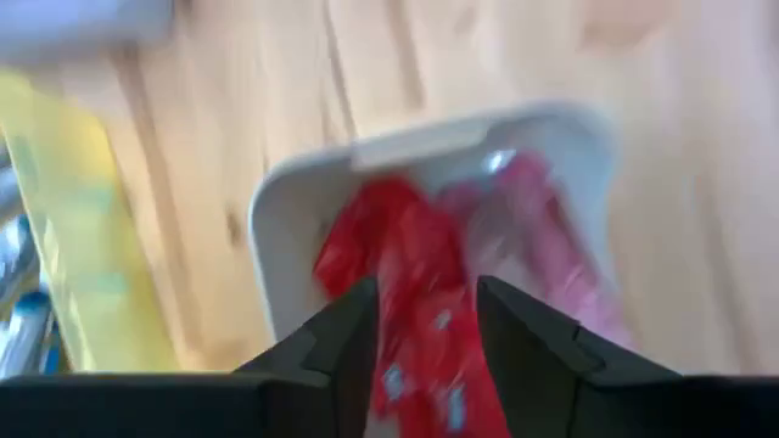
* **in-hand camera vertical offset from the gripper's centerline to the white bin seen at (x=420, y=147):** Up by 30 mm.
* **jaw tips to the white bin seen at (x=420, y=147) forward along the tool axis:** 58 mm.
